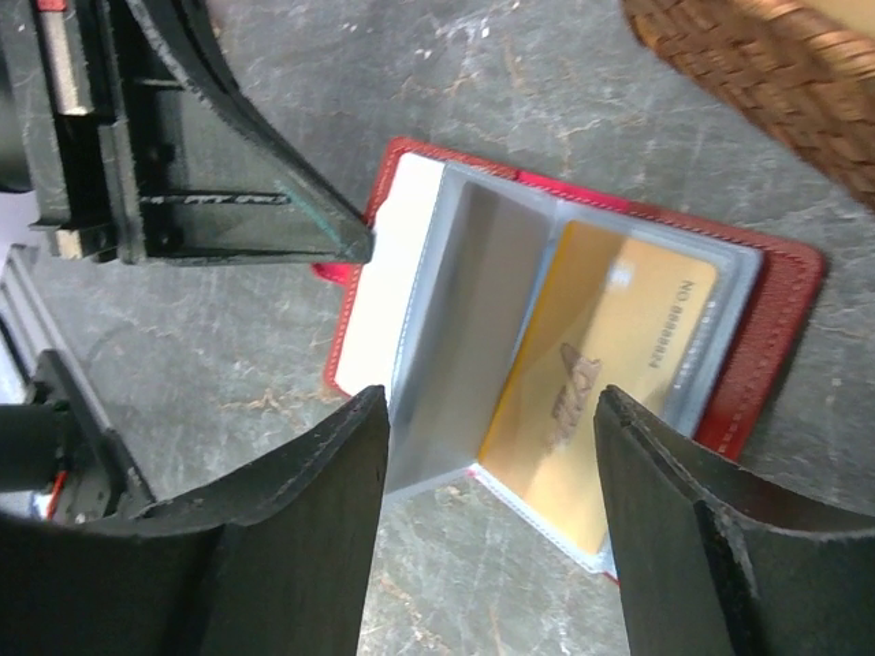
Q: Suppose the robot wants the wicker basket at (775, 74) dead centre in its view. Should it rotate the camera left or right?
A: right
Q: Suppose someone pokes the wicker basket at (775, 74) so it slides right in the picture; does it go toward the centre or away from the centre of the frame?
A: away from the centre
